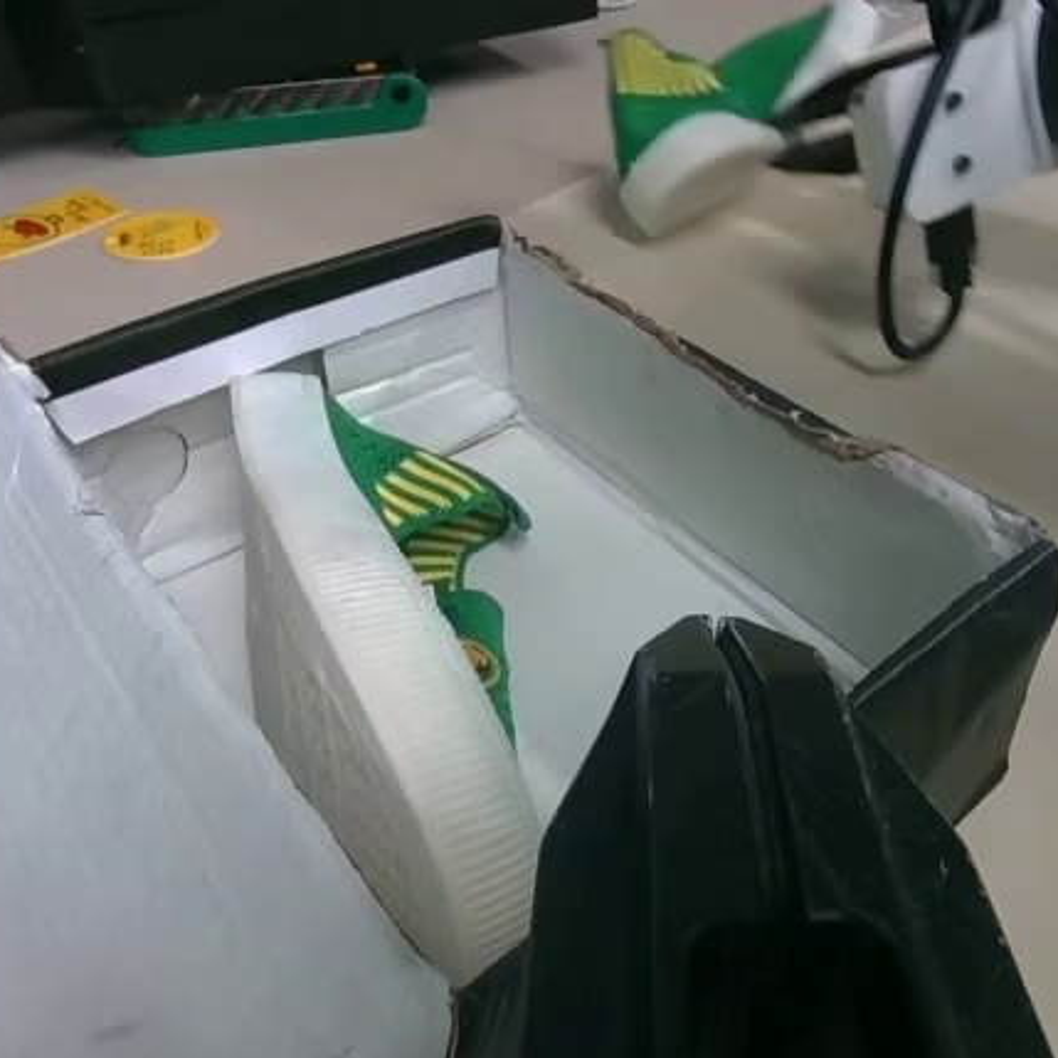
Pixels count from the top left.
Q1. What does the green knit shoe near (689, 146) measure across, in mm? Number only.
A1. 63

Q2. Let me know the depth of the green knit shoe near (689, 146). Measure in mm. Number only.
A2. 363

